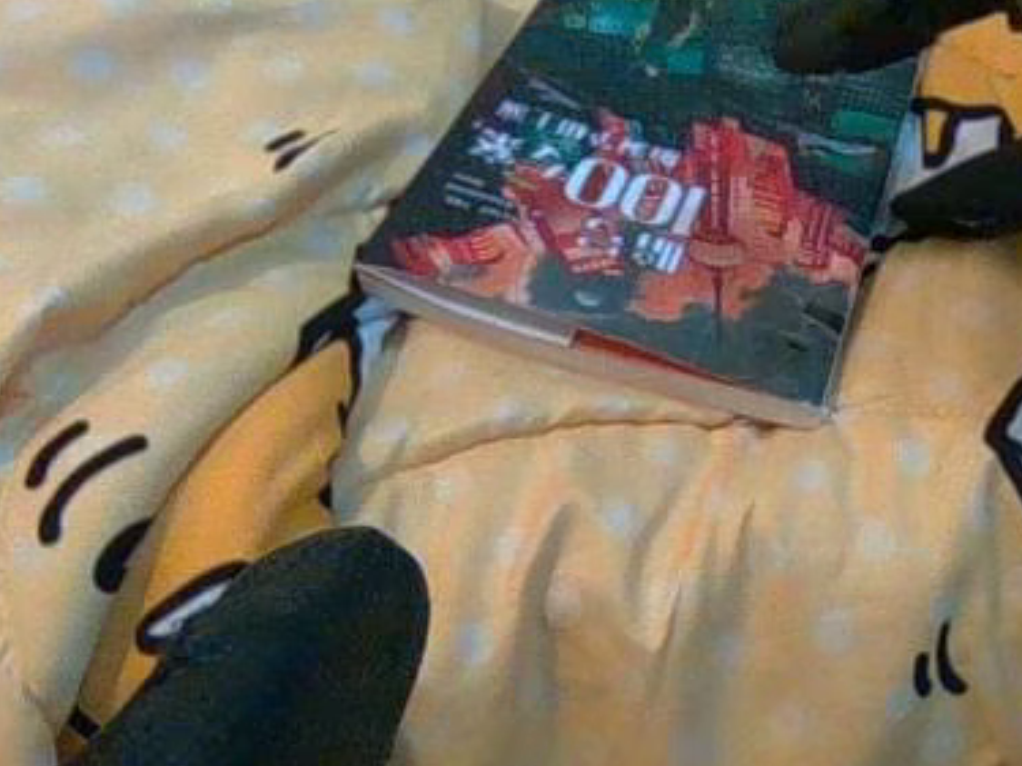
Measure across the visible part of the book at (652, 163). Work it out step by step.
Real span ≈ 13.5 cm
Edges: (468, 108), (880, 232)
Span in the image = √((880 − 468)² + (232 − 108)²) = 430 px
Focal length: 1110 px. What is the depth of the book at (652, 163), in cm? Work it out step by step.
Distance from the camera = focal length × real span ÷ span in the image = 1110 × 13.5 ÷ 430 = 34.8 cm
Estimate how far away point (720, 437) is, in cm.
29.9
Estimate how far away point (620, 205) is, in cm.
33.3
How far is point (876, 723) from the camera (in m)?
0.29
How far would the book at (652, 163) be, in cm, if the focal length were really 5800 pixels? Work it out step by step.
Distance from the camera = focal length × real span ÷ span in the image = 5800 × 13.5 ÷ 430 = 182.1 cm
